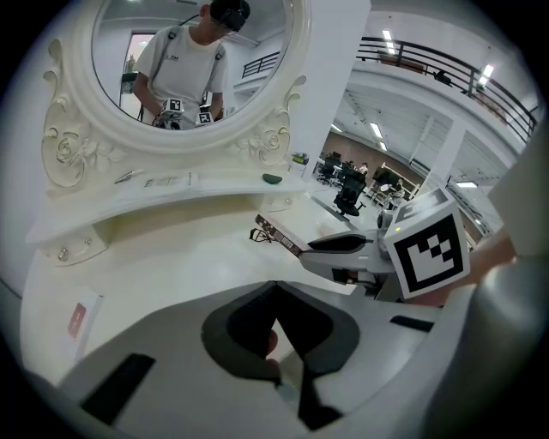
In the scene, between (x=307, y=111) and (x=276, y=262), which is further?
(x=307, y=111)

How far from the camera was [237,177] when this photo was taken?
0.314 metres

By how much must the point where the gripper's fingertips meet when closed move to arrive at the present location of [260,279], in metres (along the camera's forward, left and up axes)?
(0.111, 0.034, -0.057)

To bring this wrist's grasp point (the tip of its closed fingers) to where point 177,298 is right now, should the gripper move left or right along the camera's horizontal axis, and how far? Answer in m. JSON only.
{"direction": "left", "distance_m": 0.154}

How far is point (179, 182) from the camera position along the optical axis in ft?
0.714

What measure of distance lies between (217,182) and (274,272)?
0.225 meters

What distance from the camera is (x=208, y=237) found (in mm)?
259

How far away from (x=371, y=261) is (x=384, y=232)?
41 millimetres

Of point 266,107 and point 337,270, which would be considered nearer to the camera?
point 337,270

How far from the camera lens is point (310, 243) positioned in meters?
0.206

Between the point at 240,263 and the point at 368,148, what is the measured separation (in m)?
5.628

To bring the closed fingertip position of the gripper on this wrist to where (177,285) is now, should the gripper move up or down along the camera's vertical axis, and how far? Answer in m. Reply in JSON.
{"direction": "down", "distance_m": 0.053}

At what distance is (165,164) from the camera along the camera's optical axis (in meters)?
0.230

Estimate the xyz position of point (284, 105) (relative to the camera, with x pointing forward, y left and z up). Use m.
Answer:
(0.307, -0.028, 0.334)

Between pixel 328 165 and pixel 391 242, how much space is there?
516.6 centimetres

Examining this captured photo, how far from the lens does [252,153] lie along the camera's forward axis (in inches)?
14.22

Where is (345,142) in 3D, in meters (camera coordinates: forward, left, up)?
(4.166, -2.679, 2.905)

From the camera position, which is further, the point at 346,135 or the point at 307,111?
the point at 346,135

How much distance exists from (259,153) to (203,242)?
0.295m

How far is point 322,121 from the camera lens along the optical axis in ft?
1.608

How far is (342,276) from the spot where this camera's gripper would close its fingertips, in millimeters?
76

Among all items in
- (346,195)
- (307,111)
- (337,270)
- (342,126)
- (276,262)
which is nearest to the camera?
(337,270)

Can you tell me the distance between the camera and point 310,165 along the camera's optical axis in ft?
2.126

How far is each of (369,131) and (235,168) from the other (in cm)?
529.7

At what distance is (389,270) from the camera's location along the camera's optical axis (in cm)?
8.8

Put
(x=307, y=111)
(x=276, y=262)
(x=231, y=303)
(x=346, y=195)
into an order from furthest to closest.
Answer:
1. (x=346, y=195)
2. (x=307, y=111)
3. (x=276, y=262)
4. (x=231, y=303)

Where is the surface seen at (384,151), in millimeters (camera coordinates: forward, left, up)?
(3542, -3975, 2452)
